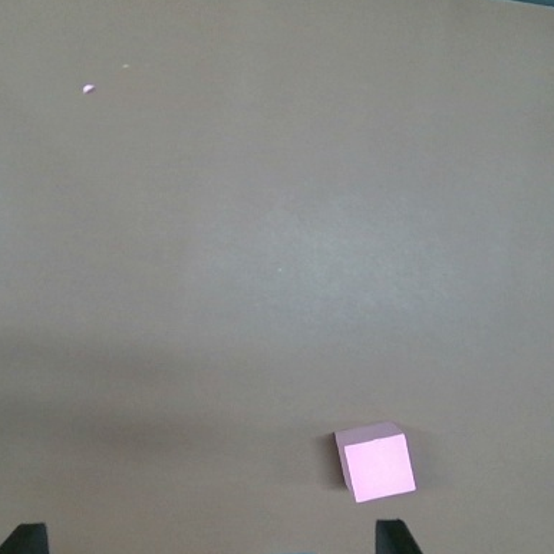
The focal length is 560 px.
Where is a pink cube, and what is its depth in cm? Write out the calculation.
Pixel: (372, 449)
Edges: (367, 425), (383, 495)
Size in pixels = sqrt((383 - 367)**2 + (495 - 425)**2) = 72 px
Real size ~ 7.2 cm
Depth = focal length * real size / size in pixels = 560 * 7.2 / 72 = 56.0 cm
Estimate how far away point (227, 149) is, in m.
0.586
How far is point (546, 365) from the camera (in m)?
0.602
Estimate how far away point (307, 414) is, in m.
0.602
